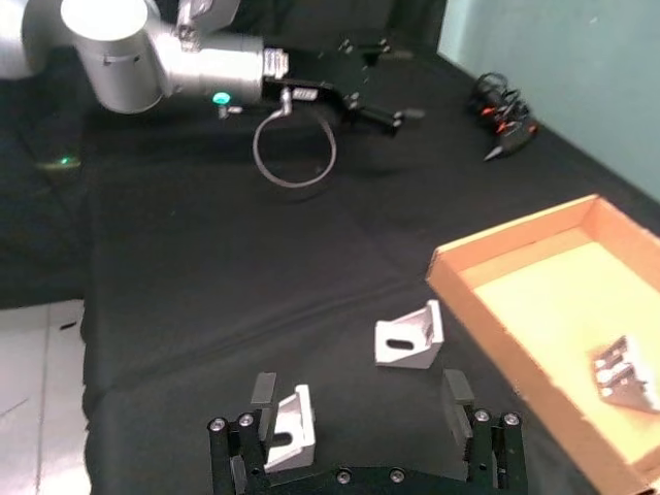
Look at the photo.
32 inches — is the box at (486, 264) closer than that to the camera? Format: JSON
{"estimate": true}
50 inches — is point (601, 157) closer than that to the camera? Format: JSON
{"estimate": true}
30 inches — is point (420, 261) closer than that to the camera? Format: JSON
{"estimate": true}
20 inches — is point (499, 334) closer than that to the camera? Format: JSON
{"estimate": true}
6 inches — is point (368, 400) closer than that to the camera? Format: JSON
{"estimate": false}
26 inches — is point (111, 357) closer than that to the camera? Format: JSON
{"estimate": true}
